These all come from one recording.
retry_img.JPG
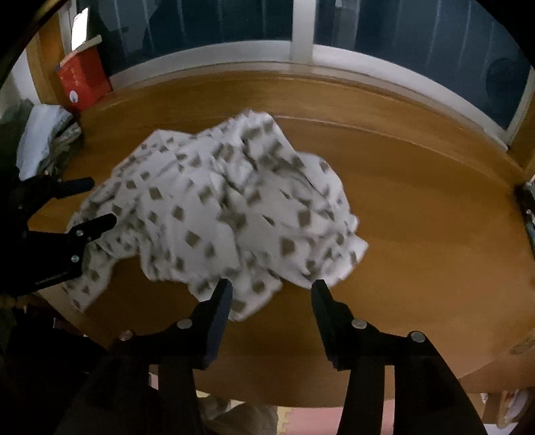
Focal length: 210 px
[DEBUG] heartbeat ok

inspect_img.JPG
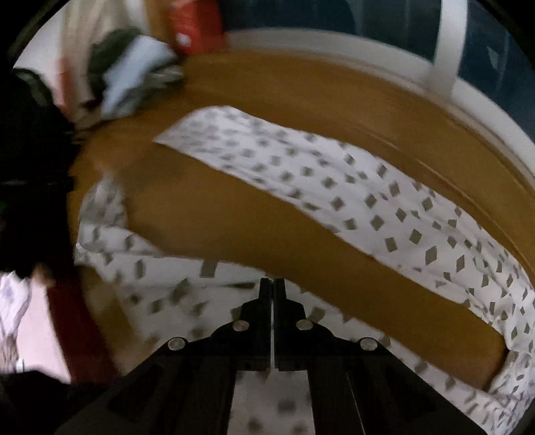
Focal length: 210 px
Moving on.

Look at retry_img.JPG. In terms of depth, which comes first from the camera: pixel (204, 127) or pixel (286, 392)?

pixel (286, 392)

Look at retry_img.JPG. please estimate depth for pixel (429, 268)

around 20.3 centimeters

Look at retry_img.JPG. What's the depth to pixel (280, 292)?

around 20.0 centimeters

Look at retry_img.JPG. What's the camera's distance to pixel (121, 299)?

around 19.4 centimeters

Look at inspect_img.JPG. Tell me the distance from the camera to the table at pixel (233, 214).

around 18.5 centimeters

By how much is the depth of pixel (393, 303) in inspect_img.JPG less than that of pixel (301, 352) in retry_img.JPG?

3.8 centimeters

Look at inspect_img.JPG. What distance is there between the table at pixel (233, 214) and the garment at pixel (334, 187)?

around 10.0 centimeters

